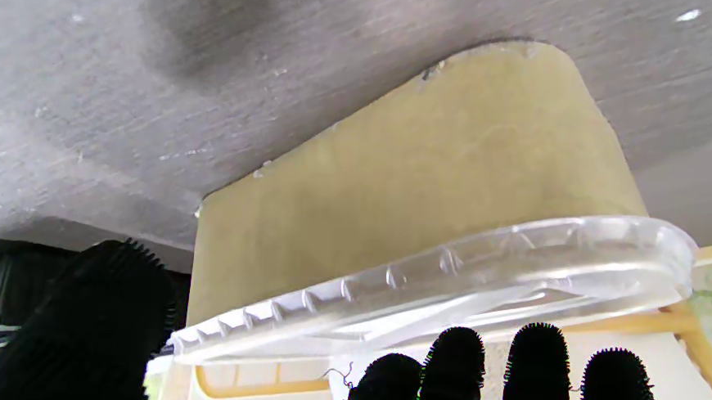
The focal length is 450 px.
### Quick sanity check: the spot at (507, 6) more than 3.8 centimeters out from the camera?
Yes

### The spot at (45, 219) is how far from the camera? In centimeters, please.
About 17.4 centimeters from the camera.

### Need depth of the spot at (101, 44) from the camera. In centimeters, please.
Looks like 9.4 centimeters.

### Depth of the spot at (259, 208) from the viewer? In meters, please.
0.139 meters, roughly.

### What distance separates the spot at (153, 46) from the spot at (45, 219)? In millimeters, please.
About 114 millimeters apart.

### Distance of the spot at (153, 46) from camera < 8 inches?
Yes

